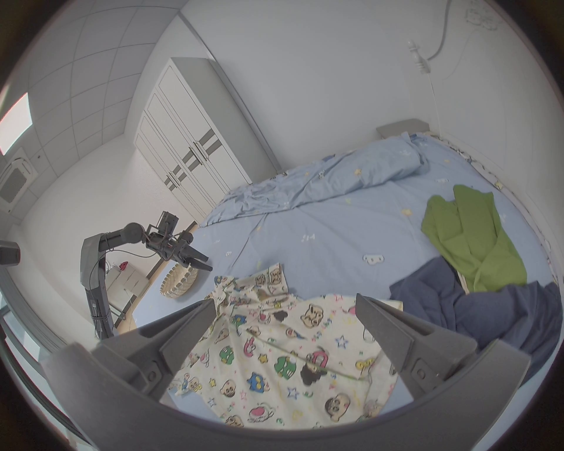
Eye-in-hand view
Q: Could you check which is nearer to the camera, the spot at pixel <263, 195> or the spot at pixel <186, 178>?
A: spot at pixel <263, 195>
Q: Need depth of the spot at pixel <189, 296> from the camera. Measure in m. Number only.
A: 0.587
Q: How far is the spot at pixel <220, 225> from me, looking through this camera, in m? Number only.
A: 1.069
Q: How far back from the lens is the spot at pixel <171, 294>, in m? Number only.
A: 0.556
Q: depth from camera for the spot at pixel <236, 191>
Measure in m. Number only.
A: 1.329
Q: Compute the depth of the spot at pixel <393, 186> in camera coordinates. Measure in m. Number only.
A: 0.484
